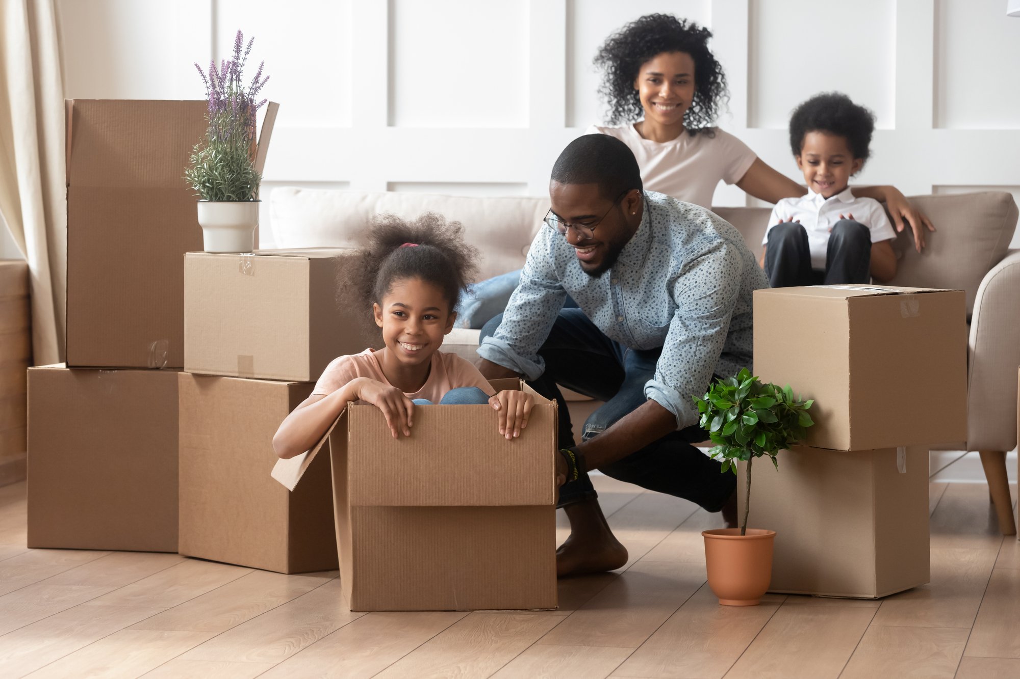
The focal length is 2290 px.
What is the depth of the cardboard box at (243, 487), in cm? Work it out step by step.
Opposite edges: (257, 379), (258, 569)
Real size ≈ 36.1 cm
Size in the image = √((258 - 257)² + (569 - 379)²) = 190 px
Distance from the camera = focal length · real size / size in the image = 2290 · 36.1 / 190 = 435.1 cm
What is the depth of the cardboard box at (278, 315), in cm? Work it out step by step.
Opposite edges: (184, 339), (372, 339)
Real size ≈ 34.9 cm
Size in the image = 372 - 184 = 188 px
Distance from the camera = focal length · real size / size in the image = 2290 · 34.9 / 188 = 425.1 cm
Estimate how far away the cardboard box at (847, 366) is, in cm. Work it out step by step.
Opposite edges: (753, 368), (966, 368)
Real size ≈ 34.9 cm
Size in the image = 966 - 753 = 213 px
Distance from the camera = focal length · real size / size in the image = 2290 · 34.9 / 213 = 375.2 cm
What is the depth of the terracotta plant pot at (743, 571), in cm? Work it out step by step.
Opposite edges: (737, 528), (737, 606)
Real size ≈ 13.0 cm
Size in the image = 606 - 528 = 78 px
Distance from the camera = focal length · real size / size in the image = 2290 · 13.0 / 78 = 381.7 cm
